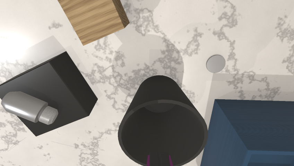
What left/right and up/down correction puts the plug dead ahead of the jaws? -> Roughly 11.9 centimeters left and 0.4 centimeters up.
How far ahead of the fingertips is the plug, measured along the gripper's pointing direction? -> 5.7 centimeters.
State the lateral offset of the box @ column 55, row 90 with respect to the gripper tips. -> Best guess: 10.2 centimeters left.
